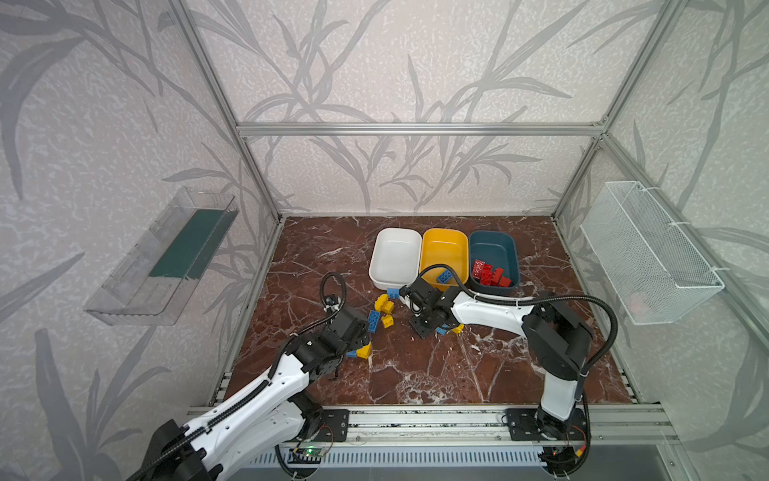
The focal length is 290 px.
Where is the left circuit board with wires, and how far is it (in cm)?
(306, 454), 71.7 cm
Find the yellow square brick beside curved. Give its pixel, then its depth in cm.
(387, 307), 94.5 cm
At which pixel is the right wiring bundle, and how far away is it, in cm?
(561, 459), 73.8 cm
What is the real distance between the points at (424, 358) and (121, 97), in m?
0.935
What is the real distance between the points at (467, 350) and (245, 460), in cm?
59.3
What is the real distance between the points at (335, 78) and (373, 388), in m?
0.890
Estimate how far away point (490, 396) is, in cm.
79.8
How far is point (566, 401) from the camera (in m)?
0.582
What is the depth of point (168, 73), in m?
0.717
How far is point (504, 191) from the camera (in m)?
1.196
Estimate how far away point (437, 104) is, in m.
0.925
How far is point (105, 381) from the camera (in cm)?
56.6
